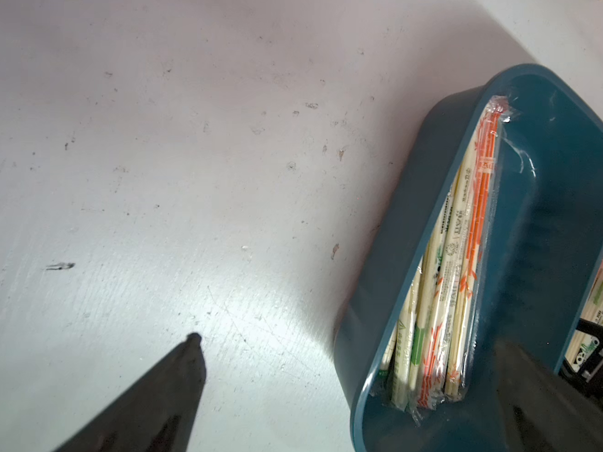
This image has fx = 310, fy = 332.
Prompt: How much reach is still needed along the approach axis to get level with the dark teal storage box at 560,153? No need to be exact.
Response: About 176 mm.

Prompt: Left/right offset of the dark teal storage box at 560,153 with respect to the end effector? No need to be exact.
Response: 177 mm to the right.

